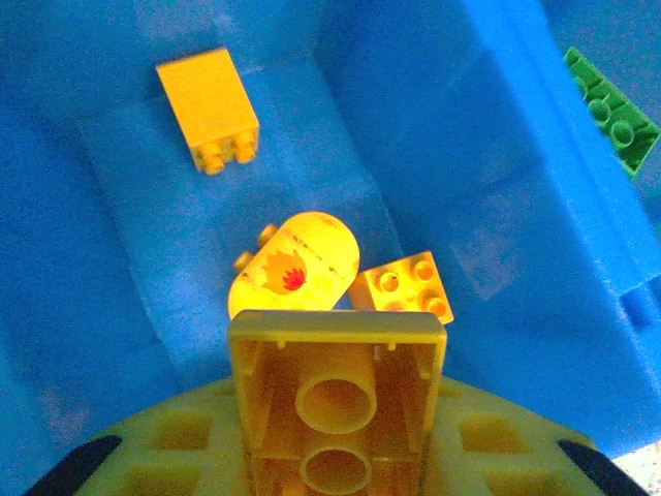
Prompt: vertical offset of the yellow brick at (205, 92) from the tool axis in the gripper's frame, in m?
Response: up by 0.054

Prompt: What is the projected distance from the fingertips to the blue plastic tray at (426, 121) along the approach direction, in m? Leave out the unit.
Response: 0.089

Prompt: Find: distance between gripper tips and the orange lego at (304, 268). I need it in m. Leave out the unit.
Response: 0.080

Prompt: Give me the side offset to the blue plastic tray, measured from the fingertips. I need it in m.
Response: right by 0.033

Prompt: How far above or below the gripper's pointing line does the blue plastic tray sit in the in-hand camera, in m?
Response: up by 0.046

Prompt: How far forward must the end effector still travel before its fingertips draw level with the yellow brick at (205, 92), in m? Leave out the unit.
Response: 0.116

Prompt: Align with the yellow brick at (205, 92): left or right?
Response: left

